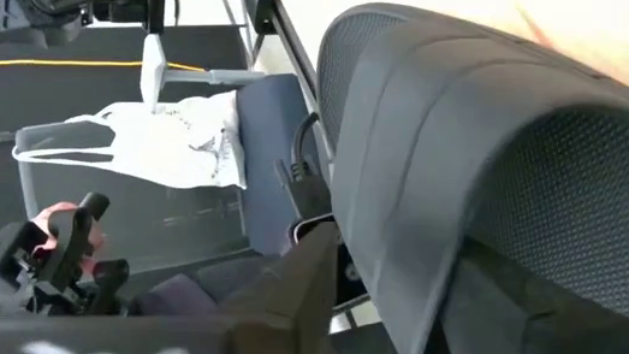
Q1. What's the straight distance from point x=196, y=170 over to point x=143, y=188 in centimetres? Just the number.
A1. 27.5

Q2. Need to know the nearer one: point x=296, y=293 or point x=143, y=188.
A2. point x=296, y=293

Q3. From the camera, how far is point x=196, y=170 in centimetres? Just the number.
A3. 117.0

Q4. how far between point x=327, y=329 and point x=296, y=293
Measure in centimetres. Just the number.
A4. 2.6

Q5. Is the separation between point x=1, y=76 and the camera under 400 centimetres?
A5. yes

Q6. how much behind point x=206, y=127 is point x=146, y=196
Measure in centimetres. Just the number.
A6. 19.7

